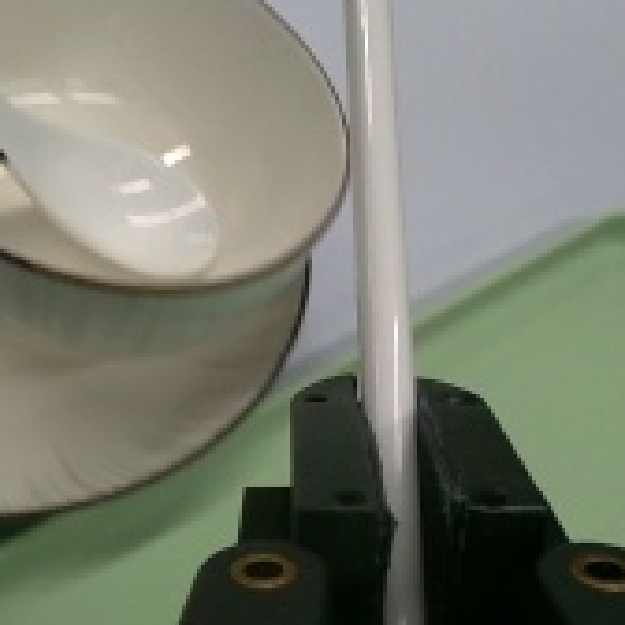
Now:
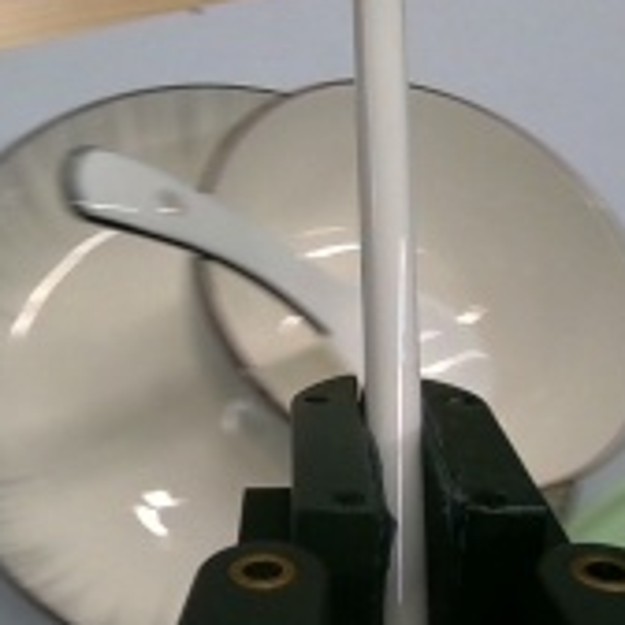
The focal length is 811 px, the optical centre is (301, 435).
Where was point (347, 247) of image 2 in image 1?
[51, 96]
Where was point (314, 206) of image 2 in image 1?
[11, 46]
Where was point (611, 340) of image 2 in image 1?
[312, 176]
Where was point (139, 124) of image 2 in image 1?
out of view
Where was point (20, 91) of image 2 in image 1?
out of view
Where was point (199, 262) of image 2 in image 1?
out of view
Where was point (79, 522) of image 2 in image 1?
out of view
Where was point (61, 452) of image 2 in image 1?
out of view
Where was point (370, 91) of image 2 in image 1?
out of view
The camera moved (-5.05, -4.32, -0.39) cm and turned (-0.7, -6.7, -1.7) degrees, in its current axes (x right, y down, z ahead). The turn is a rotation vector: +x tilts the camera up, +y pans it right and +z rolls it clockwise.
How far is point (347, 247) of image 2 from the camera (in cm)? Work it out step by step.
In image 1: (51, 96)
Lens distortion: small
With the camera's turn undone = (51, 96) rotated by (0.7, 6.7, 1.7) degrees = (161, 88)
Shift in x = 161 - 347 = -186 px
Pixels from centre = 161 - 301 = -140 px
Depth = (focal length · move right - pixels from centre · move ahead) / shift = (811 · (-5.05) - (-140) · (-0.39)) / (-186) = (-4095.55 - 54.6) / (-186) = -4150.15 / (-186) = 22.3 cm
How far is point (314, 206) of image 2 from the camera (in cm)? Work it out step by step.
In image 1: (11, 46)
Lens distortion: small
With the camera's turn undone = (11, 46) rotated by (0.7, 6.7, 1.7) degrees = (124, 40)
Shift in x = 124 - 314 = -190 px
Pixels from centre = 124 - 301 = -177 px
Depth = (focal length · move right - pixels from centre · move ahead) / shift = (811 · (-5.05) - (-177) · (-0.39)) / (-190) = (-4095.55 - 69.03) / (-190) = -4164.58 / (-190) = 21.9 cm
